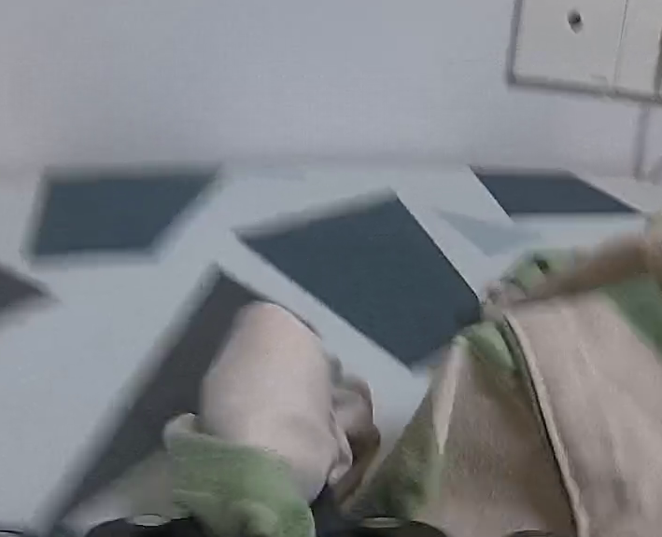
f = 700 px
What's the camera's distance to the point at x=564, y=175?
It's roughly 46 cm from the lens.

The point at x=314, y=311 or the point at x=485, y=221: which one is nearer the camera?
The point at x=314, y=311 is nearer.

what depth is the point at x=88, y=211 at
Roughly 35 cm from the viewpoint.

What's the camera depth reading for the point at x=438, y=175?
Estimated at 43 cm.

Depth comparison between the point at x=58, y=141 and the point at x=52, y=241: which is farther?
That's the point at x=58, y=141.

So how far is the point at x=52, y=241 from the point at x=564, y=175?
It comes to 33 cm.

